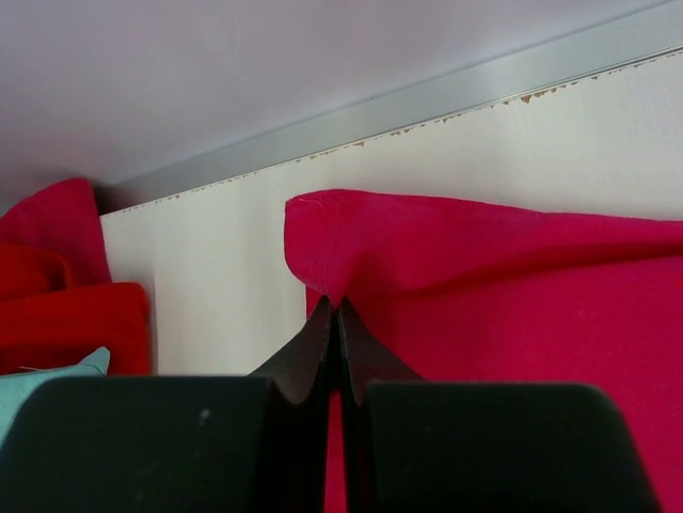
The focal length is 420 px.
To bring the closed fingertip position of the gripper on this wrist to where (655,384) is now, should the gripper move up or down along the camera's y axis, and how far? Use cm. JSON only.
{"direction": "down", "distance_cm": 2.3}

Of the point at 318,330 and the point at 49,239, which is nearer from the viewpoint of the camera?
the point at 318,330

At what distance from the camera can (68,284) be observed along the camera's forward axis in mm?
212

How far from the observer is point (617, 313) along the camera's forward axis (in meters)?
0.141

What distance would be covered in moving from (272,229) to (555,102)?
137mm

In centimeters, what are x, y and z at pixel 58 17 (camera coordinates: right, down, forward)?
(-9.7, -8.2, 14.2)

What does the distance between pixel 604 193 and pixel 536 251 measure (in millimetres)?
38

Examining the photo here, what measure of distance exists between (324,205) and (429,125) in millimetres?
61

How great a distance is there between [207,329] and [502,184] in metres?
0.157

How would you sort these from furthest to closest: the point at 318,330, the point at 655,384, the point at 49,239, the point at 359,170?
the point at 49,239, the point at 359,170, the point at 655,384, the point at 318,330

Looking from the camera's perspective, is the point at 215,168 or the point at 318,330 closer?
the point at 318,330

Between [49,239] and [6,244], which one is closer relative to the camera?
[6,244]

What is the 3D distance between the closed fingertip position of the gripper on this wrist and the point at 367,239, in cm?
3.3

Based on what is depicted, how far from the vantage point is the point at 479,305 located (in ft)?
0.520

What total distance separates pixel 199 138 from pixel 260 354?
0.128 m

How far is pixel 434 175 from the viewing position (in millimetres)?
184

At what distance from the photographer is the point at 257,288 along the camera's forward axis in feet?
0.682

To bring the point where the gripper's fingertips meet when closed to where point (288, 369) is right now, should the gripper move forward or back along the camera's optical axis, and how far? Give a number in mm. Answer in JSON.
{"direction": "back", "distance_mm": 64}

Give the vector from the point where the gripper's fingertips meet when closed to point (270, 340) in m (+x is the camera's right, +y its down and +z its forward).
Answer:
(-0.031, 0.021, 0.052)

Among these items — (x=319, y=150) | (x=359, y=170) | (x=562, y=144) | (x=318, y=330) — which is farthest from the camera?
(x=319, y=150)

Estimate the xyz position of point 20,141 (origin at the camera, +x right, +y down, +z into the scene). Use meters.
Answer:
(-0.169, -0.061, 0.218)

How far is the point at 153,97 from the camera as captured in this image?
195mm

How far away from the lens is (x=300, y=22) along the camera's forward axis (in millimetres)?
159

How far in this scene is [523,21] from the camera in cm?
17.4

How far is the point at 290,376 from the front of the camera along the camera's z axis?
0.082 metres

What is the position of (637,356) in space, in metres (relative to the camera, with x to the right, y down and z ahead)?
(0.098, 0.032, 0.138)
